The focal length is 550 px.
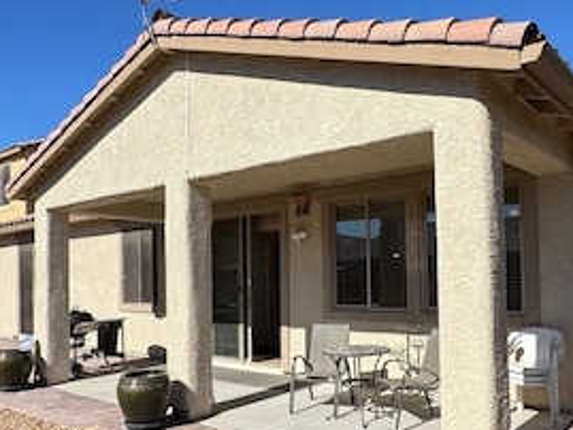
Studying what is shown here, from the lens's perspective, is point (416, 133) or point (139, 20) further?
point (139, 20)

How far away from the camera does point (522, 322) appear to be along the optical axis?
7973mm

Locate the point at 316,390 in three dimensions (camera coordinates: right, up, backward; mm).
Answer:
(532, -3112, -9548)

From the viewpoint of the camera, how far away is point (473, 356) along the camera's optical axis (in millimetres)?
5091

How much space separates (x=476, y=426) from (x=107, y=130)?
7.34 meters

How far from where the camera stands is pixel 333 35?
20.0 ft

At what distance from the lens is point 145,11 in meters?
14.4

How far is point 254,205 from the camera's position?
38.2 feet

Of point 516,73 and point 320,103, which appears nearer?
point 516,73

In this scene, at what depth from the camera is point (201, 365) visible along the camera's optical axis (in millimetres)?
7956

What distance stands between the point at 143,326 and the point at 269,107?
30.1 ft

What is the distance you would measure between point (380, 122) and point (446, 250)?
1.54 metres

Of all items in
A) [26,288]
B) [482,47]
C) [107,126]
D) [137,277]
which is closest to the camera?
[482,47]

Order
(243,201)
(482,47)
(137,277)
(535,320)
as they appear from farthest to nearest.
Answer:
(137,277) > (243,201) > (535,320) > (482,47)

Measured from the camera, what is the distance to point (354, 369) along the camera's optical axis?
31.0ft

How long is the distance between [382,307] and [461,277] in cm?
429

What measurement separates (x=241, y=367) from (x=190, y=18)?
7066mm

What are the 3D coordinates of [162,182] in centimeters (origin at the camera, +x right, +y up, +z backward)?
(-184, 47, -834)

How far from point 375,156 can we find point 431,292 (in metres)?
2.93

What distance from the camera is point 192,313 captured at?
780cm

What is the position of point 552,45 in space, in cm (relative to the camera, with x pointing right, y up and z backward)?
(246, 155, -529)

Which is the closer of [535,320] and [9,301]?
[535,320]

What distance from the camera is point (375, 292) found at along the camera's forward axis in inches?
374
